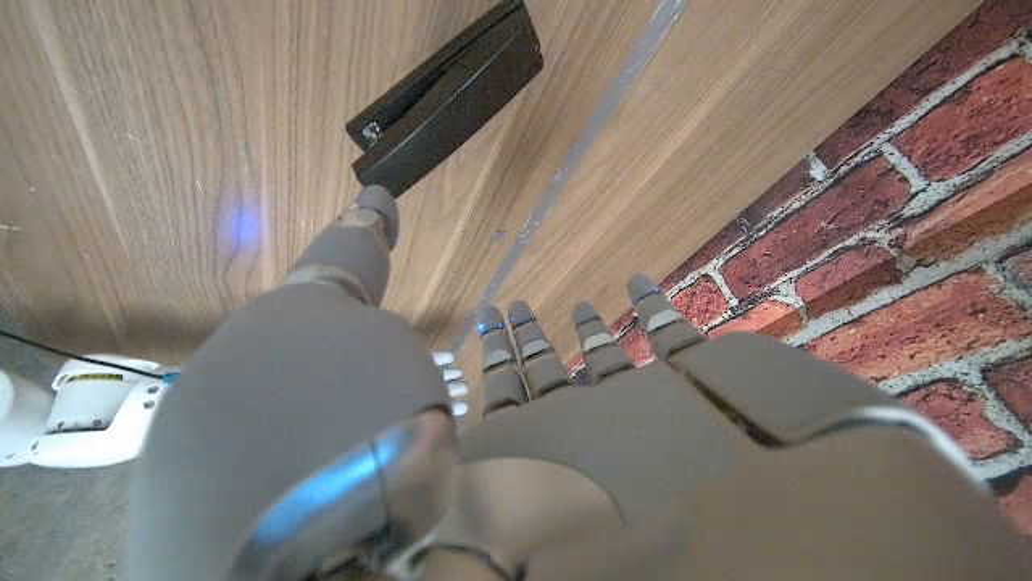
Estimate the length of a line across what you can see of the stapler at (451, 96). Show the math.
Real size: about 14.4 cm
Opposite edges: (354, 175), (534, 30)
Size in pixels = sqrt((534 - 354)^2 + (175 - 30)^2) = 231 px
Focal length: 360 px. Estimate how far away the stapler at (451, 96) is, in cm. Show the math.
Distance from the camera = focal length * real size / size in pixels = 360 * 14.4 / 231 = 22.4 cm
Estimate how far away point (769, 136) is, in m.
0.373
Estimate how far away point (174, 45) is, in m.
0.223
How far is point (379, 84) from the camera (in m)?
0.262
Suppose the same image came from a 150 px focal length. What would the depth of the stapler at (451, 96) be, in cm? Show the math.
Distance from the camera = focal length * real size / size in pixels = 150 * 14.4 / 231 = 9.4 cm
